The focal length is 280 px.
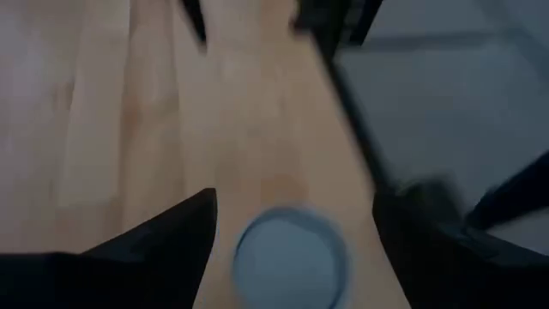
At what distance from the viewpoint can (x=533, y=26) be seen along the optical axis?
182.8 centimetres

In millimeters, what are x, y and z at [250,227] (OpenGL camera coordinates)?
(-14, -40, -158)

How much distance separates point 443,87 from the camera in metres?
1.50

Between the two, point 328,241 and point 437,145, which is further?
point 437,145

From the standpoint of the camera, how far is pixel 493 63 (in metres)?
1.65

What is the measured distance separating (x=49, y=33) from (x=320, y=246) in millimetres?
345

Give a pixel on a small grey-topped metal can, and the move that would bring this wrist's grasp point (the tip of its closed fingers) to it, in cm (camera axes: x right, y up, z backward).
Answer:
(289,258), offset (-0.3, -3.8, -4.5)

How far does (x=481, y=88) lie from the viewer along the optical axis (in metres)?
1.53

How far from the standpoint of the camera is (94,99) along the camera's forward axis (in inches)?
10.00

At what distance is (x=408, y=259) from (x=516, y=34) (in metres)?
2.45

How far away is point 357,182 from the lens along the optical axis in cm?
24.0

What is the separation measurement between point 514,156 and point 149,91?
5.373ft

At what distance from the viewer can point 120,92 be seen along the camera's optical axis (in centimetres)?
26.2

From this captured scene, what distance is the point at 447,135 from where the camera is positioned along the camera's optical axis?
1.33 metres

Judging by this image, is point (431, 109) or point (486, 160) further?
point (431, 109)

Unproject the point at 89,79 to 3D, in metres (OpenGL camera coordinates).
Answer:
(-0.180, 0.075, -0.265)

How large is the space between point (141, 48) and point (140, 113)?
8.8 cm

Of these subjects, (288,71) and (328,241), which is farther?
(288,71)
